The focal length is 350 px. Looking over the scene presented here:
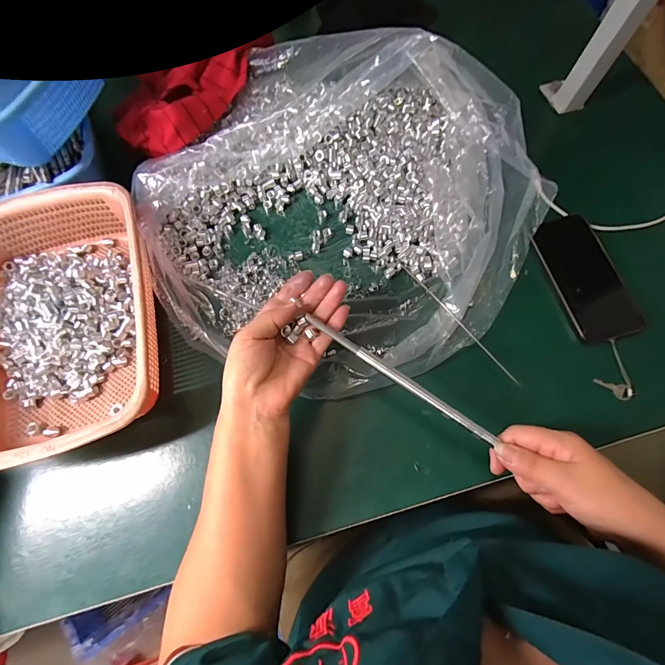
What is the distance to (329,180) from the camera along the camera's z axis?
1.539ft

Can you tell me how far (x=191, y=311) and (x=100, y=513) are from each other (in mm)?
229

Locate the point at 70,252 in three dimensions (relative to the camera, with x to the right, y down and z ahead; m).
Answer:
(-0.333, -0.102, 0.442)

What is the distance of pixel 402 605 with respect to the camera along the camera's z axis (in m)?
0.213

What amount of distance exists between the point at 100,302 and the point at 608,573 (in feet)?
1.678

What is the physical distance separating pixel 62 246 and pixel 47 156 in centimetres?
10.6

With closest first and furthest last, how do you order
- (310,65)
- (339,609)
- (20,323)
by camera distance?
(339,609)
(20,323)
(310,65)

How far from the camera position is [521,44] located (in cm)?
57.6

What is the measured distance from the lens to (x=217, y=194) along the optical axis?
457 millimetres

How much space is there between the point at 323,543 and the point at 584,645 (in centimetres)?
33.6

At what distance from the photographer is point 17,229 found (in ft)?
1.370

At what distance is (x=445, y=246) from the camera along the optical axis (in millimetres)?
429

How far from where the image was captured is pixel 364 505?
0.350m

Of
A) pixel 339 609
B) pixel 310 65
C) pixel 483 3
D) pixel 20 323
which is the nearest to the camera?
pixel 339 609

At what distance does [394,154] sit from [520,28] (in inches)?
15.11

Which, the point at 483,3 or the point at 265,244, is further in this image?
the point at 483,3

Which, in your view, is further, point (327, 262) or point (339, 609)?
point (327, 262)

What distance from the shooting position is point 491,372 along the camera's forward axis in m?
0.388

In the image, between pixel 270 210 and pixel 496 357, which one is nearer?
pixel 496 357

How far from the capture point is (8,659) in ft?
2.927

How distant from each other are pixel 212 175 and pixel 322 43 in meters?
0.207

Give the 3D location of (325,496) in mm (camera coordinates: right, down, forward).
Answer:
(-7, 166, 352)

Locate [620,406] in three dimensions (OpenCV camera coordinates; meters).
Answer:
(0.310, 0.080, 0.374)
